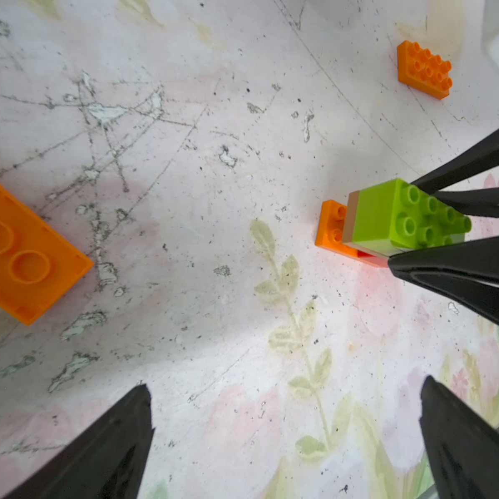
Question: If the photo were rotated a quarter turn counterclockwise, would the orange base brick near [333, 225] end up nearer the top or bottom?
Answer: top

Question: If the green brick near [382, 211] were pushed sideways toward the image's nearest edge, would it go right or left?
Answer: right

